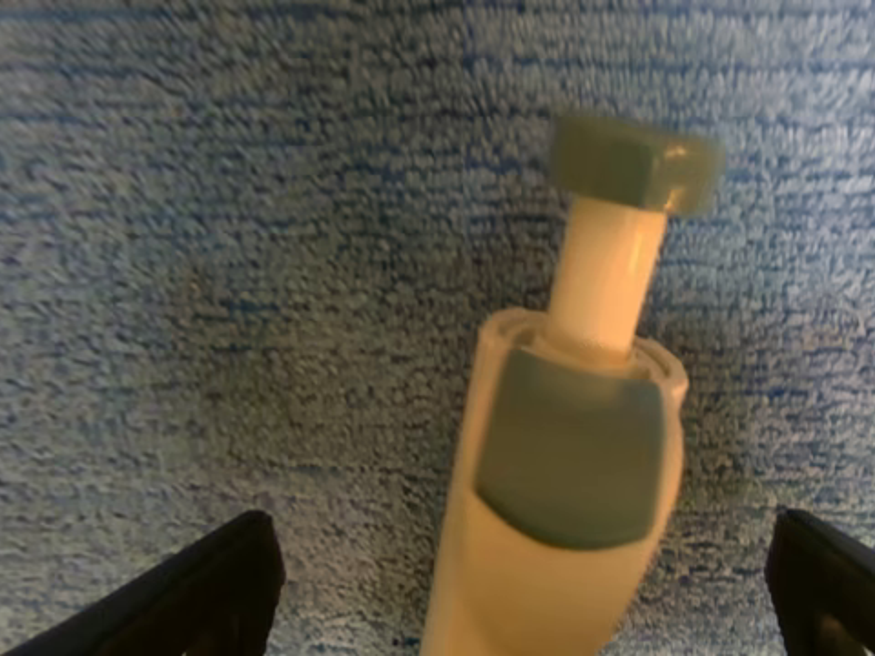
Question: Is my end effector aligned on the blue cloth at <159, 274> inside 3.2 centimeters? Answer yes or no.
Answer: No

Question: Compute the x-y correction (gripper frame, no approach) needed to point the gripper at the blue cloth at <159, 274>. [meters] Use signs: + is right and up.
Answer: [-0.065, 0.037]

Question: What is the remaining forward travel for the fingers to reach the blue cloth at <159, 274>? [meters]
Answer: 0.025

